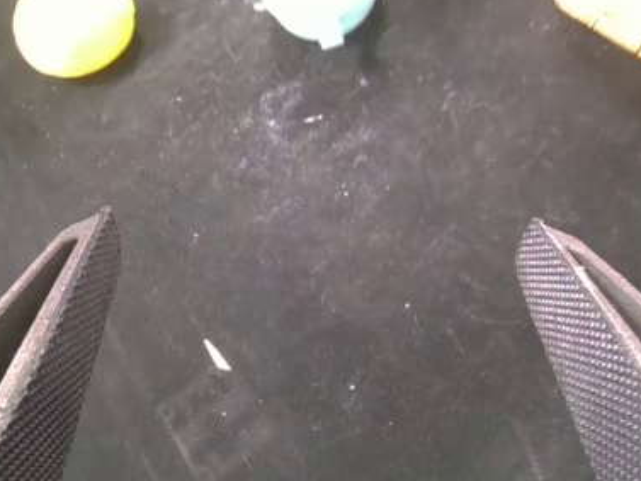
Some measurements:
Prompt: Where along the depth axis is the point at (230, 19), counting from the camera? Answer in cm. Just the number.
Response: 37.8

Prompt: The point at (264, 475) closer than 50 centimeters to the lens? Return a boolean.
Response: True

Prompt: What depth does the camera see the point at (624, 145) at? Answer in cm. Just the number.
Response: 28.7

